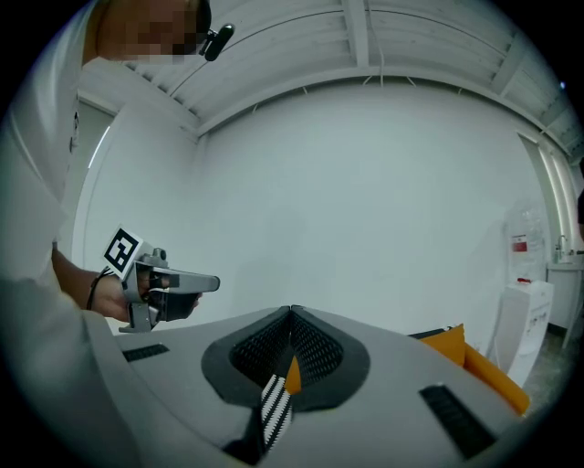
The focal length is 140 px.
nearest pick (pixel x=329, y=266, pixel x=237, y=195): Pixel x=329, y=266
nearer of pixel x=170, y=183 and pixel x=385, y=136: Pixel x=385, y=136
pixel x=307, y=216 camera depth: 0.899 metres
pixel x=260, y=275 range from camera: 0.953 metres
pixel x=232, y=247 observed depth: 1.057 metres
